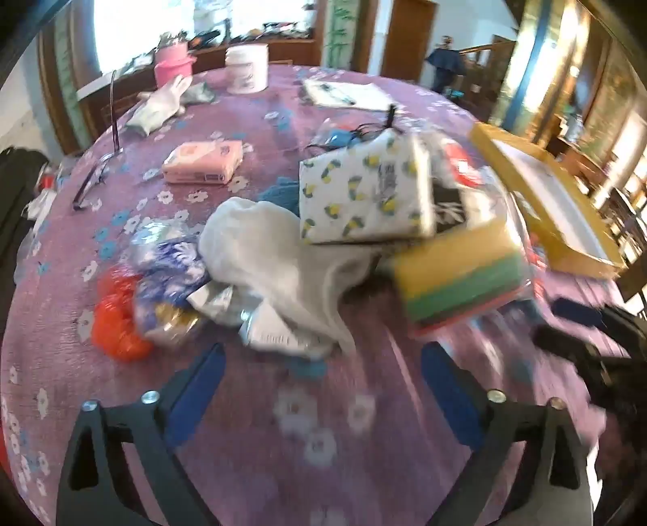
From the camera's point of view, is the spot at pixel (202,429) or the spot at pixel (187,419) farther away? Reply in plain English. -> Ranking the spot at pixel (187,419) and the spot at pixel (202,429) by depth, the farther comes out as the spot at pixel (202,429).
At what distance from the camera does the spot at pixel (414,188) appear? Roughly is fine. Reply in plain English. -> In this image, the depth of the spot at pixel (414,188) is roughly 106 mm.
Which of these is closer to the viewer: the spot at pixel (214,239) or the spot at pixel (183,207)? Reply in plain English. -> Comparing the spot at pixel (214,239) and the spot at pixel (183,207), the smaller distance from the camera belongs to the spot at pixel (214,239).
